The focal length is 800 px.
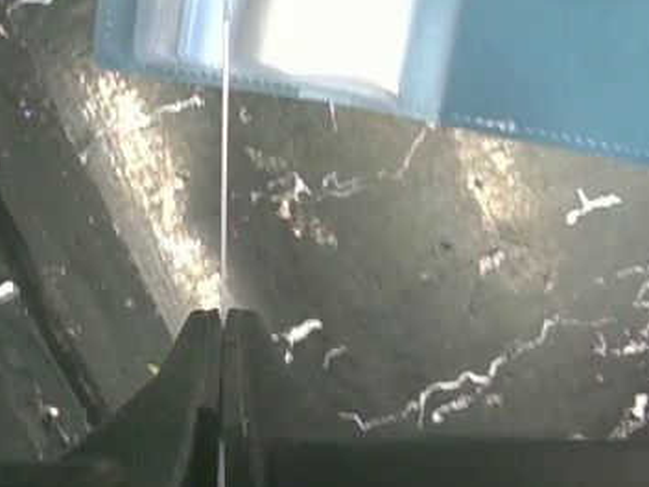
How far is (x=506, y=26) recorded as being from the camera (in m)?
0.203

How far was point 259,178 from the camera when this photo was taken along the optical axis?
23.4cm

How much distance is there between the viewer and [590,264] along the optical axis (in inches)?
9.85

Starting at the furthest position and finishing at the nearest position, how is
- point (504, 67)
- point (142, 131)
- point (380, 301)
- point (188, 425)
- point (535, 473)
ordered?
point (380, 301), point (142, 131), point (504, 67), point (188, 425), point (535, 473)

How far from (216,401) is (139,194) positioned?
0.479 ft

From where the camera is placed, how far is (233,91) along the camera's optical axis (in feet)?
0.741

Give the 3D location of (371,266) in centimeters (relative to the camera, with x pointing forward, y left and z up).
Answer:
(24.5, -1.3, -0.7)

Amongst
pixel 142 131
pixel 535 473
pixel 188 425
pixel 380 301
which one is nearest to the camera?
pixel 535 473

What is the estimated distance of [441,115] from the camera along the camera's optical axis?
0.213 metres

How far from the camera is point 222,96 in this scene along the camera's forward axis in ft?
0.737

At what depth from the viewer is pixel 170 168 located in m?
0.231

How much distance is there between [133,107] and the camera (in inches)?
8.84

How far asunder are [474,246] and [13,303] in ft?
0.468

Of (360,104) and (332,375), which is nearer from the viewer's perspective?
(360,104)

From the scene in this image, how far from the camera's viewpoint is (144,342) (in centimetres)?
24.8

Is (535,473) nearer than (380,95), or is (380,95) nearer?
(535,473)

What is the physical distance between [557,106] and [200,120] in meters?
0.096

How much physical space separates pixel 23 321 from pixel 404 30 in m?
0.145

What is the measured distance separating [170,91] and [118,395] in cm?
10.0

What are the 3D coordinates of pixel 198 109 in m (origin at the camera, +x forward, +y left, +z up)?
(0.226, 0.037, 0.038)

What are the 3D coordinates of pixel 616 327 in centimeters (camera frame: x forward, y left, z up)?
(25.7, -8.9, -2.6)

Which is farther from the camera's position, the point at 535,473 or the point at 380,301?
the point at 380,301
